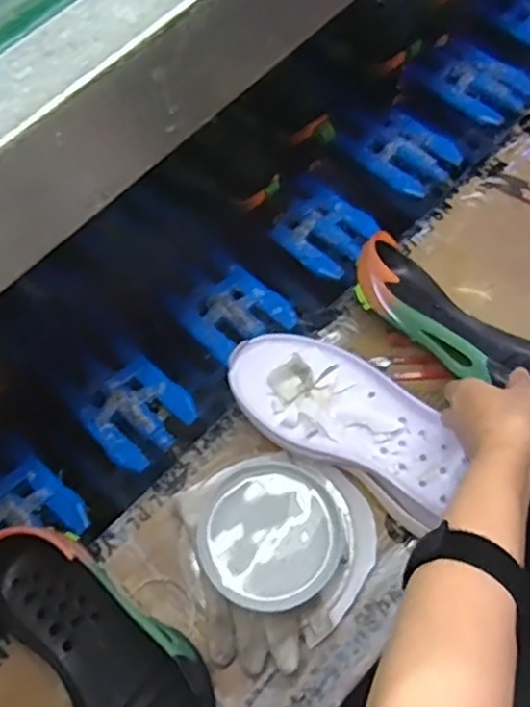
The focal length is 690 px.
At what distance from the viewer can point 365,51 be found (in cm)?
76.1

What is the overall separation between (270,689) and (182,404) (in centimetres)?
27.2

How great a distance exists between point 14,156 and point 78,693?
415 mm

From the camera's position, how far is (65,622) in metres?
0.55

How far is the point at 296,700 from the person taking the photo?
544mm

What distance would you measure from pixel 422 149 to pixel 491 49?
17.7 cm

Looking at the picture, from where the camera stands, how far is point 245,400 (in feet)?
1.87

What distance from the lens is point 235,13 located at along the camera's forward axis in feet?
1.15

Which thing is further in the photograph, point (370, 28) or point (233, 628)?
point (370, 28)

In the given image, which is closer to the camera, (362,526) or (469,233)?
(362,526)

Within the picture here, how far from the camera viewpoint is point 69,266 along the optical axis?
2.526 ft

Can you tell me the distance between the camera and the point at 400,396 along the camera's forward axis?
1.883ft

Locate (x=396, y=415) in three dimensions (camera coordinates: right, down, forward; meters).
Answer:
(0.112, 0.052, 0.572)

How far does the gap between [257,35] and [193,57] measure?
0.04 metres

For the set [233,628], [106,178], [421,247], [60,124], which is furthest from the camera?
[421,247]

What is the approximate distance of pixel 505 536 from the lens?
0.35 meters

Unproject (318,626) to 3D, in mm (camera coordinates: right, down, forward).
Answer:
(43, 214, 533)

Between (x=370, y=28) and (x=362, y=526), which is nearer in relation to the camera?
(x=362, y=526)

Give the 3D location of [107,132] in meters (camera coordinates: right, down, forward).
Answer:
(-0.075, -0.106, 0.336)

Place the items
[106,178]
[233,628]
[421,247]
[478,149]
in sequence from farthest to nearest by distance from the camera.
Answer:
1. [478,149]
2. [421,247]
3. [233,628]
4. [106,178]

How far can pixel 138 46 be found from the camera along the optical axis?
1.035 ft

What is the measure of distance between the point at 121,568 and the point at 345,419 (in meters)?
0.23

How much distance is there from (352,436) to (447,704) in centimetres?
30.4
